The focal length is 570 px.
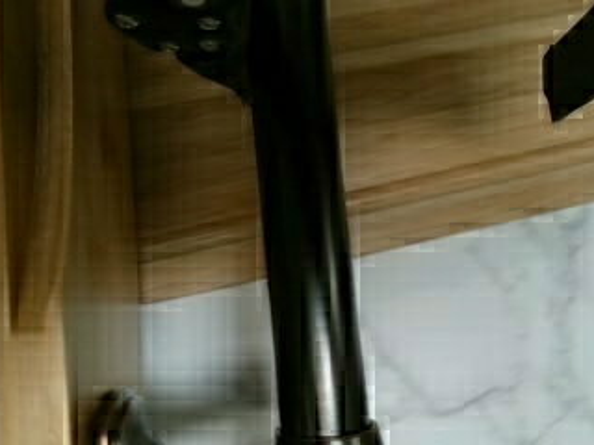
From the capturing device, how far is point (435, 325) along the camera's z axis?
0.23 meters

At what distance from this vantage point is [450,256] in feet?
0.76

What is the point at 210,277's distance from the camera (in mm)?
204

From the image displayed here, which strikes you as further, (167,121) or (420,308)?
(420,308)

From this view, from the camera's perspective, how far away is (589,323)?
0.775 ft

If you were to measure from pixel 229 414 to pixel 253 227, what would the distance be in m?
0.07

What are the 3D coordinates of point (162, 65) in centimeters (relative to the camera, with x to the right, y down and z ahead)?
(-5.0, -5.8, 21.0)

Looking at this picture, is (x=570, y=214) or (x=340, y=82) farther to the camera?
(x=570, y=214)

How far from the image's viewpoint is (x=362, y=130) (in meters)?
0.22

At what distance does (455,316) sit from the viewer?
0.23 m

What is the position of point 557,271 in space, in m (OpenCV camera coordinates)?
(0.107, 0.020, 0.237)

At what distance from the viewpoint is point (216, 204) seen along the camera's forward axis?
20.7 centimetres

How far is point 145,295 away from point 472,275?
128 mm

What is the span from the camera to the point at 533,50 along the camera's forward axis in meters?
0.23

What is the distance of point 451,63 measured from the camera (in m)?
0.22

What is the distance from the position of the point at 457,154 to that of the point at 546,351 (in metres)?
0.09

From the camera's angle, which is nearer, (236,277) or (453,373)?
(236,277)

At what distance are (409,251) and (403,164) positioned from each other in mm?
37

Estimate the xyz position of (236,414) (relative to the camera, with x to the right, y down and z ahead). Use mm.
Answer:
(-23, 72, 216)

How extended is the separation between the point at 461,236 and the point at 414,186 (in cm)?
3.4

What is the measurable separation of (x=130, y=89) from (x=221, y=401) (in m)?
0.12
